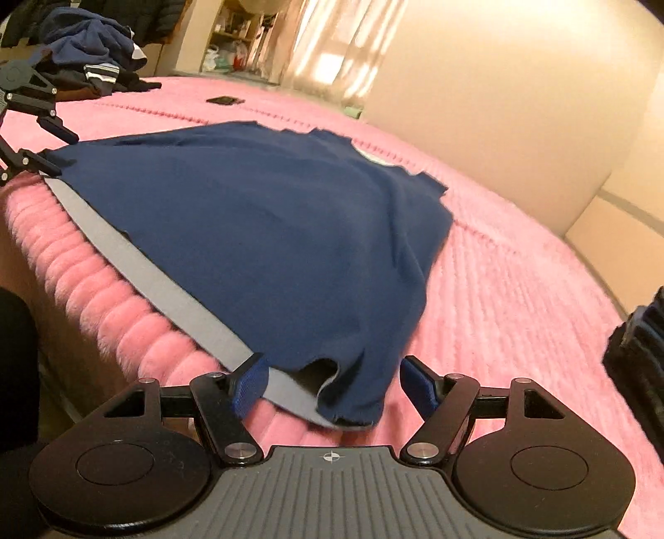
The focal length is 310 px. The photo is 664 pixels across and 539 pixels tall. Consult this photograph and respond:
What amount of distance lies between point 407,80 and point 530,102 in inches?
23.22

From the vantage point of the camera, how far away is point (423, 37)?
41.64 inches

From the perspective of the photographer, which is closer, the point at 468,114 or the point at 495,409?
the point at 495,409

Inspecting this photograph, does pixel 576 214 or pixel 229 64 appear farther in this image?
pixel 229 64

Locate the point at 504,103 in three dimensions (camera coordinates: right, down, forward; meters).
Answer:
(0.791, -0.810, 1.043)

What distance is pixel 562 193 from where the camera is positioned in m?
1.073

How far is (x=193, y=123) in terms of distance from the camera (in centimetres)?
50.1

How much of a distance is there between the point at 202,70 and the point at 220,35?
34.4 centimetres

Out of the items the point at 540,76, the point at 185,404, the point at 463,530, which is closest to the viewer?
the point at 463,530

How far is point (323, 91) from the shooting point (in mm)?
1997

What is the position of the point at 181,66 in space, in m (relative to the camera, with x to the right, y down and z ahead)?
(-1.007, -1.507, 1.563)

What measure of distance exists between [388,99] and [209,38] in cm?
147.8

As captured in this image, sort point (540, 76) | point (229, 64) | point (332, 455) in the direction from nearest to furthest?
point (332, 455), point (540, 76), point (229, 64)

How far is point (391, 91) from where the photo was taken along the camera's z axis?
126.6 centimetres

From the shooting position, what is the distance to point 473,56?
100.2 centimetres

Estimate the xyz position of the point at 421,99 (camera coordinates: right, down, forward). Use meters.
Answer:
(0.438, -0.869, 1.220)

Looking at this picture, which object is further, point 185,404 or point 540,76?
point 540,76

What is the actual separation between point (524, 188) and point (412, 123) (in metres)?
0.607

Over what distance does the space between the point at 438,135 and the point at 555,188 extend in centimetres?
60.6

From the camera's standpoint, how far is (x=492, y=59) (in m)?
0.966

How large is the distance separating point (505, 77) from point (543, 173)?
1.548 feet

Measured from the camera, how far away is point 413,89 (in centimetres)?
121.3

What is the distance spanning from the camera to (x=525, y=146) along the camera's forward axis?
108.3cm
